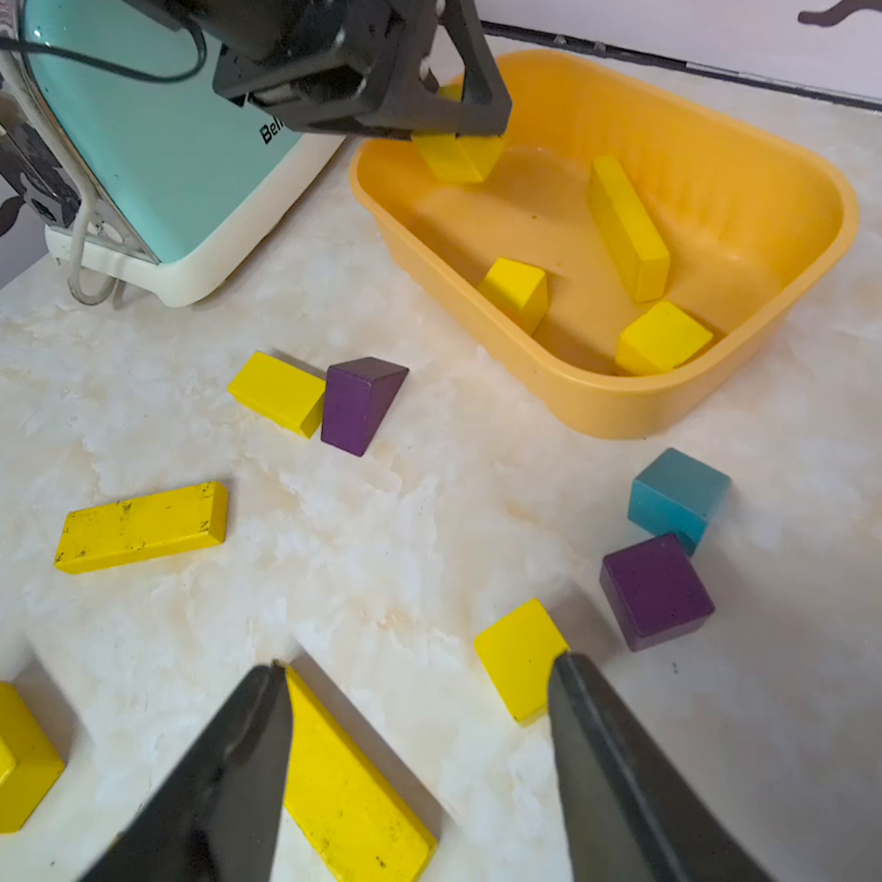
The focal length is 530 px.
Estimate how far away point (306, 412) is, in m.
0.298
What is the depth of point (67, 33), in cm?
26.7
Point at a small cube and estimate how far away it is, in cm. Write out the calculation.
Pixel: (519, 658)
Opposite edges: (494, 684), (565, 640)
Size in pixels = √((565 − 494)² + (684 − 640)²) = 84 px
True size ≈ 3.0 cm
Depth = focal length × true size / size in pixels = 530 × 3.0 / 84 = 18.9 cm
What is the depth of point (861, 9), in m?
0.353
